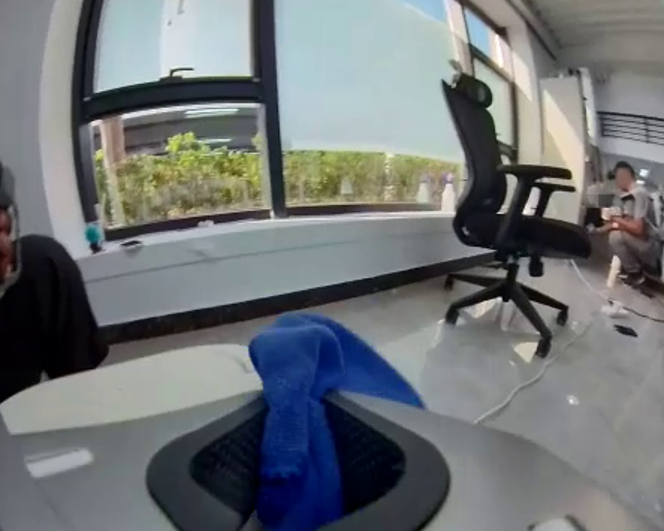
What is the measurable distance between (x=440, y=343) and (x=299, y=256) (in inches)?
25.10

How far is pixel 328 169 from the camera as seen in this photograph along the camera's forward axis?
123.6 centimetres

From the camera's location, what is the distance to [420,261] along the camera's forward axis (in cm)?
126.9

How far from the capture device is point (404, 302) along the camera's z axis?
3.524ft

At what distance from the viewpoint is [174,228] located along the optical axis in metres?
0.91

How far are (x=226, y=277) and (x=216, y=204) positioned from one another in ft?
1.46

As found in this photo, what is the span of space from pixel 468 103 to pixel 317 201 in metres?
0.89

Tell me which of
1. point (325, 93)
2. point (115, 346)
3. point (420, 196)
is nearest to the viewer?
point (115, 346)

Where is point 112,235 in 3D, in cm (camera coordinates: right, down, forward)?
(-103.1, -16.2, 78.9)

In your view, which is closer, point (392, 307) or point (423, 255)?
point (392, 307)

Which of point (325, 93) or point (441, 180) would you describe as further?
point (441, 180)

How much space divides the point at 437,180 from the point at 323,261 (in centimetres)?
125.0

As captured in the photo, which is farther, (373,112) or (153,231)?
(373,112)

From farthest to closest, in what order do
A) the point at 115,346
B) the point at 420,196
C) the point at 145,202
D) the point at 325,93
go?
the point at 420,196
the point at 325,93
the point at 145,202
the point at 115,346

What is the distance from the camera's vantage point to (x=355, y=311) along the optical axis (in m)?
0.99

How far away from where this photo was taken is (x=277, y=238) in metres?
0.86

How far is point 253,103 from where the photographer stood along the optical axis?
37.18 inches

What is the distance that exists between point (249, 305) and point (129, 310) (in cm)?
48.6

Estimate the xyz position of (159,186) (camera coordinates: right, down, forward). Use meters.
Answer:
(-0.811, -0.396, 0.874)

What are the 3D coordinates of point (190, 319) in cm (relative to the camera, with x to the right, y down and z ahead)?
(-56.3, 21.3, 78.4)

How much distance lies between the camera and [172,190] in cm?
91.0

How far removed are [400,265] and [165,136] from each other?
133.7cm

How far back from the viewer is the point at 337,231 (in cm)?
97.2
